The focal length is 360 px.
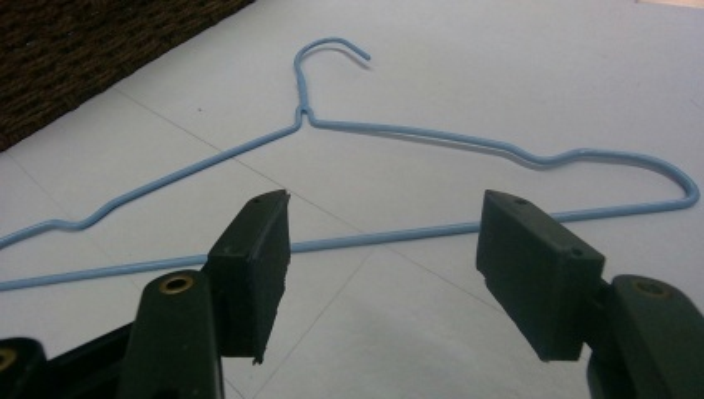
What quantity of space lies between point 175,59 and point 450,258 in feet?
1.000

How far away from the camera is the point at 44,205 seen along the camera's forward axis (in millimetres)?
235

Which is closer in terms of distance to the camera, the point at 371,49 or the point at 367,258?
the point at 367,258

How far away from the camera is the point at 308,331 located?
16.3 cm

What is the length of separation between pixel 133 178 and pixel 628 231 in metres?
0.288

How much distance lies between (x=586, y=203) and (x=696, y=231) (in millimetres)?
45

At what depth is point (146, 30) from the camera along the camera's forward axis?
319 millimetres

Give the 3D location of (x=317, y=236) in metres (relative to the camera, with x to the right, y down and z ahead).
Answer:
(-0.018, 0.020, 0.193)

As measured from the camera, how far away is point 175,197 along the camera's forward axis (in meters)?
0.225

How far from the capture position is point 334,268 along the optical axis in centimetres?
18.1

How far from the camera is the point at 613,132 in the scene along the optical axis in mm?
211

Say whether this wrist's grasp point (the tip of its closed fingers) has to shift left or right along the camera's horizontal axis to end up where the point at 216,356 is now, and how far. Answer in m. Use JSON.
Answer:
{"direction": "left", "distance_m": 0.029}

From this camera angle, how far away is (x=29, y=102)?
0.905ft

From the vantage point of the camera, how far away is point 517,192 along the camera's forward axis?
0.638 feet

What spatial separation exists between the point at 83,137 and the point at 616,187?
35.8cm

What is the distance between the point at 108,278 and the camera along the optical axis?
0.194 m

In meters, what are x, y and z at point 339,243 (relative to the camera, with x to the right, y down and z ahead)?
(-0.006, 0.023, 0.188)

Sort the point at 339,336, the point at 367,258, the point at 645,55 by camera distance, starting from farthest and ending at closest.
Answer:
1. the point at 645,55
2. the point at 367,258
3. the point at 339,336

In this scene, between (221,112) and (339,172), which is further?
(221,112)

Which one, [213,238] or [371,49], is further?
[371,49]

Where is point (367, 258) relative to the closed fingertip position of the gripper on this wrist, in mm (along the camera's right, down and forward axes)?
(-1, 23, 69)

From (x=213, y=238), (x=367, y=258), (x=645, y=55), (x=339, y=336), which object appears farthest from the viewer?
(x=645, y=55)

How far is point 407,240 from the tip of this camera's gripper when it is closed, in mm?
77

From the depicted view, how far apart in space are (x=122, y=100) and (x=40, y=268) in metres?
0.155

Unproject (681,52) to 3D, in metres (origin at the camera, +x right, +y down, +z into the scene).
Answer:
(0.225, -0.100, 0.245)

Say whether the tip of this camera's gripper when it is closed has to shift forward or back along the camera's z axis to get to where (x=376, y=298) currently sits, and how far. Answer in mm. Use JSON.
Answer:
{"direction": "forward", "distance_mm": 56}

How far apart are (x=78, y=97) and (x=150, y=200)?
0.495 ft
